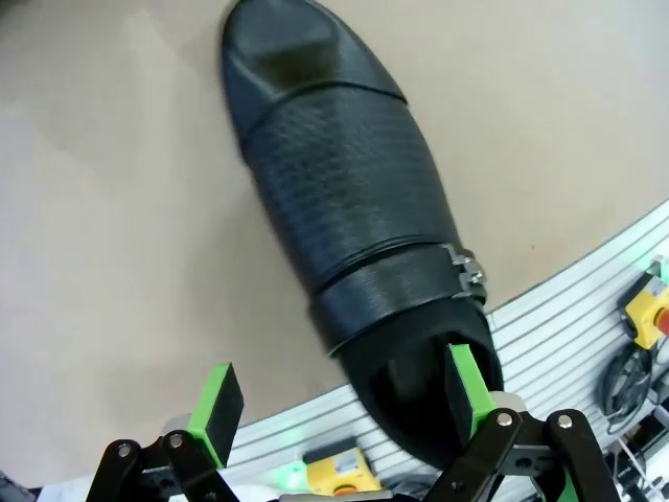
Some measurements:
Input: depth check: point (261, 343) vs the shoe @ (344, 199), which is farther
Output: I'd go with point (261, 343).
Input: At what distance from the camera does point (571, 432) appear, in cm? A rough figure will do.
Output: The depth is 8 centimeters.
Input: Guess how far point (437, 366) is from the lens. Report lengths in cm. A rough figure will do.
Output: 15 centimeters from the camera.
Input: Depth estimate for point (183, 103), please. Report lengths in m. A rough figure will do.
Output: Its depth is about 0.18 meters.
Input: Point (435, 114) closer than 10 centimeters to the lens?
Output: no
